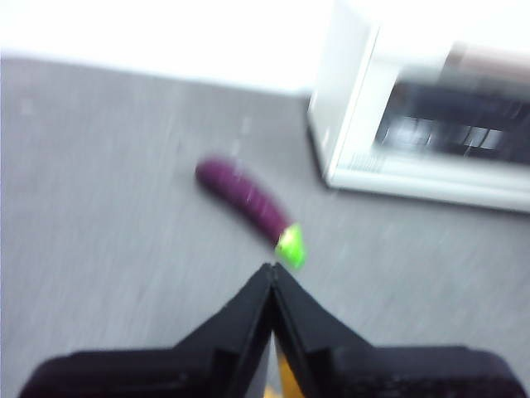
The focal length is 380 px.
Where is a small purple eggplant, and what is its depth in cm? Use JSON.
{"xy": [246, 200], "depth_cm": 37.7}
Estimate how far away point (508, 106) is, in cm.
39.6
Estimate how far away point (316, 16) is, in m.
0.68
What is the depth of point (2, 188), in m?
0.38
